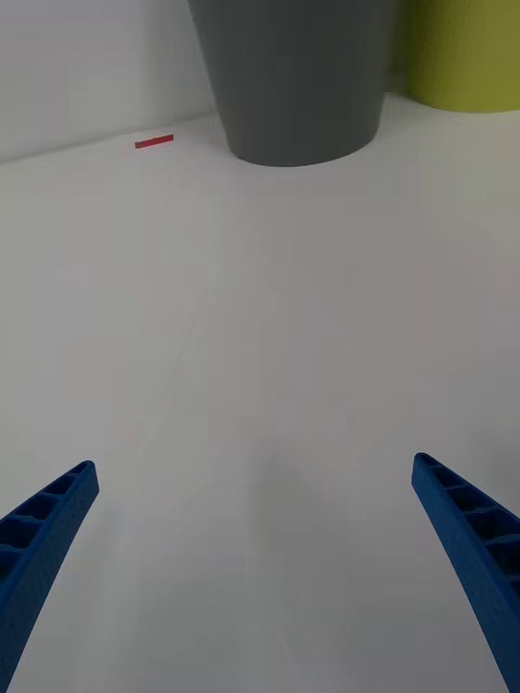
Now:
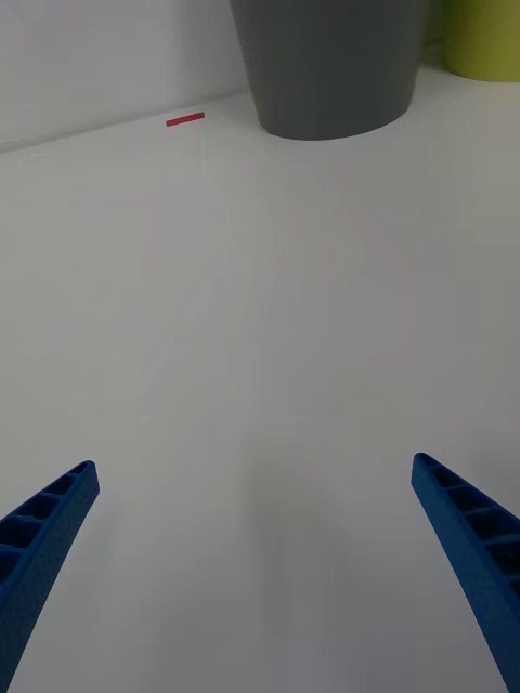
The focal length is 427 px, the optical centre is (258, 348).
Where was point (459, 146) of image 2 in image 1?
[426, 175]
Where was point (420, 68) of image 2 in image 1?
[386, 95]
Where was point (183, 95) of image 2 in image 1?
[151, 117]
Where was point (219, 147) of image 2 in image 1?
[187, 171]
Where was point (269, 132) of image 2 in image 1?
[238, 157]
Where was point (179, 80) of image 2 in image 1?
[146, 102]
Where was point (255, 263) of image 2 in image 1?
[222, 296]
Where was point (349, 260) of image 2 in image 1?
[318, 293]
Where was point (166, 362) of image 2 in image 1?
[127, 404]
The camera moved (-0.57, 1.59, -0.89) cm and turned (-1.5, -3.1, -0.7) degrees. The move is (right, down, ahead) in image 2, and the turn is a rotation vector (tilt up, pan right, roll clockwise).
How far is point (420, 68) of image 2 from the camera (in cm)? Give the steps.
Match in image 1: (386, 95)
Lens distortion: small
Corrected for the turn = (386, 95) rotated by (1.5, 3.1, 0.7) degrees = (417, 77)
Disparity in y = 77 − 68 = 9 px, too small to triangulate
Depth ≈ 47.4 cm
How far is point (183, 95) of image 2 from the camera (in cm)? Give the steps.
Match in image 1: (151, 117)
Lens distortion: small
Corrected for the turn = (151, 117) rotated by (1.5, 3.1, 0.7) degrees = (177, 104)
Disparity in y = 104 − 95 = 9 px, too small to triangulate
Depth ≈ 51.5 cm
